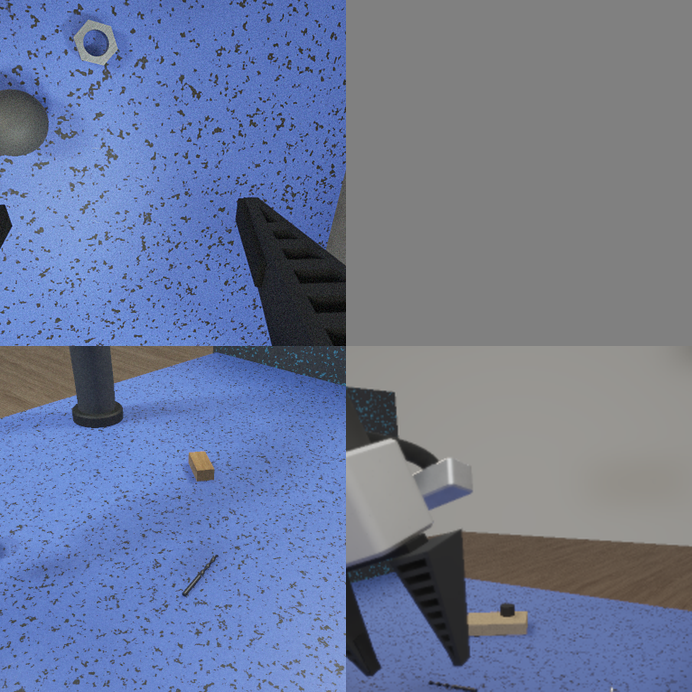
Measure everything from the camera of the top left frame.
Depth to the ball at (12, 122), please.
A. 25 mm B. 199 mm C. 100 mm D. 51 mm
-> B. 199 mm
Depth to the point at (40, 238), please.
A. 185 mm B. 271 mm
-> B. 271 mm
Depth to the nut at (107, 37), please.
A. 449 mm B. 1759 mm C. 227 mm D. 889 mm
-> C. 227 mm
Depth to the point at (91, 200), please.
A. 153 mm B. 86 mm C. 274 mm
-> C. 274 mm
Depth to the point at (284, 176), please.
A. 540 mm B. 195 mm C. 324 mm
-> C. 324 mm
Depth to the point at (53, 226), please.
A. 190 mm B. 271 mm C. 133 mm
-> B. 271 mm
